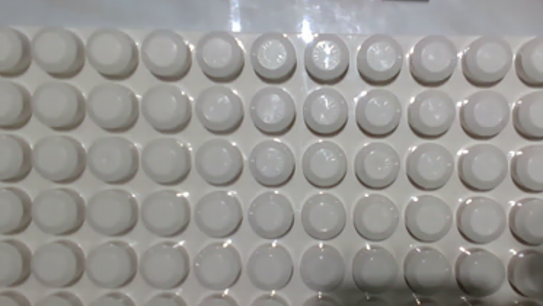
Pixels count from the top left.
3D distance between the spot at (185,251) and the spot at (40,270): 8.6cm
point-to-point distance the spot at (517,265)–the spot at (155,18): 27.4cm
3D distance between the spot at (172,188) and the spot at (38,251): 8.6cm
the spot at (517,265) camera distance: 38.4cm
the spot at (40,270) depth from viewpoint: 40.2cm
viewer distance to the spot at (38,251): 40.4cm
